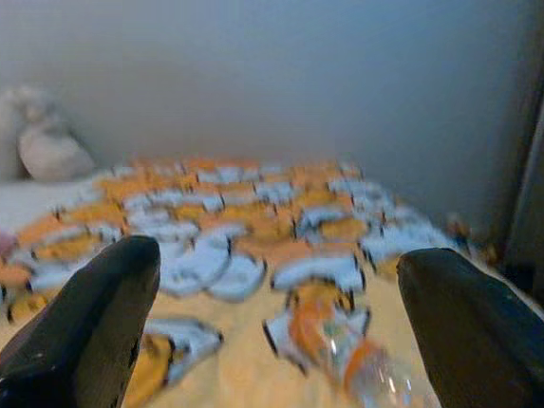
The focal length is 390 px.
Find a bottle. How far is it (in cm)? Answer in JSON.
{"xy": [394, 398], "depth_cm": 35.0}
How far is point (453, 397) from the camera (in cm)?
7.9
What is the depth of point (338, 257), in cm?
61.7
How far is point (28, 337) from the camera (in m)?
0.062
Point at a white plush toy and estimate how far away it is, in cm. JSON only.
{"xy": [23, 138], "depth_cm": 122.9}
